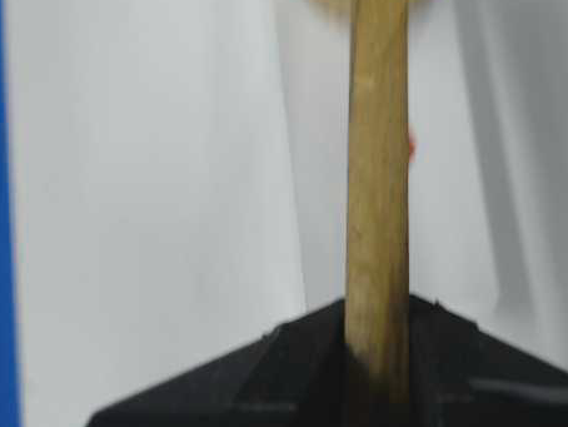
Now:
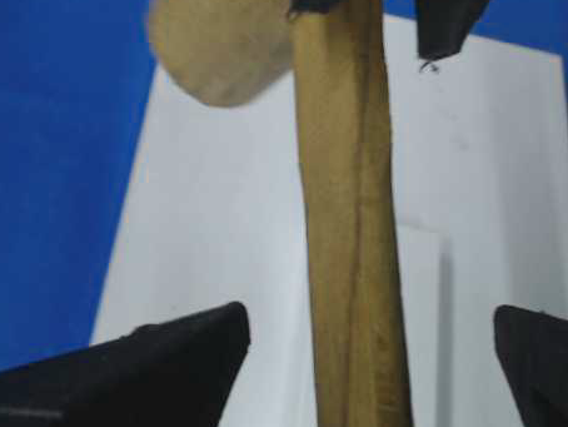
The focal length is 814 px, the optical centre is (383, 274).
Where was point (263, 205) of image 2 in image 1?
out of view
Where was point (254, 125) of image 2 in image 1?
out of view
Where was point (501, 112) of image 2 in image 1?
out of view
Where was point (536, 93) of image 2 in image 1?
out of view
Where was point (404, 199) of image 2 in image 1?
out of view
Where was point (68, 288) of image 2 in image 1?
out of view
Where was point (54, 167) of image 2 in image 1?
out of view
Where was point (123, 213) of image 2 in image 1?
out of view
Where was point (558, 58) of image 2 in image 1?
out of view
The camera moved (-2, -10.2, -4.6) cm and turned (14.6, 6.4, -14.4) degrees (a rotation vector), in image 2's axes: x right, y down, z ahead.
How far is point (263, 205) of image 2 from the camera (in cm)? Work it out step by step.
Same point in image 1: out of view, so can't triangulate
Estimated depth ≈ 39.0 cm
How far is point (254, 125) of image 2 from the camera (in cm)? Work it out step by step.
Same point in image 1: out of view, so can't triangulate
Estimated depth ≈ 41.1 cm
